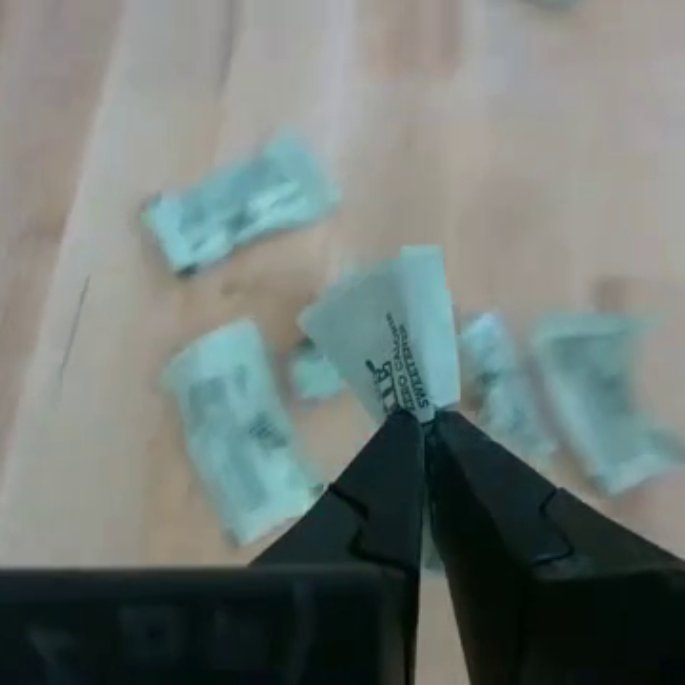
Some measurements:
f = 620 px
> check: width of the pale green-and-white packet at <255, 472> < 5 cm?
yes
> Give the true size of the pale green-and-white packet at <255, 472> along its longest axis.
roughly 6.0 cm
